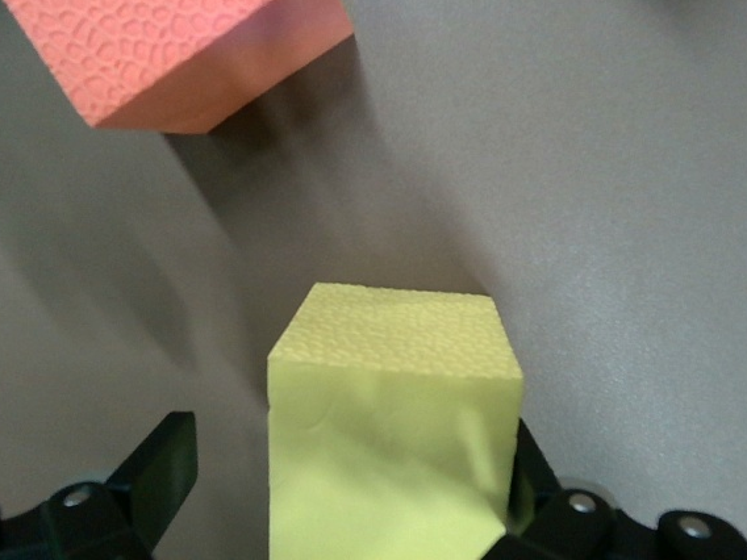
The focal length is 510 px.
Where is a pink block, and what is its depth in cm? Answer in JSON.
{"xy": [162, 28], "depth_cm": 9.9}
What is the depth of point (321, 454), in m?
0.120
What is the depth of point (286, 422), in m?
0.119
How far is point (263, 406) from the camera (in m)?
0.186
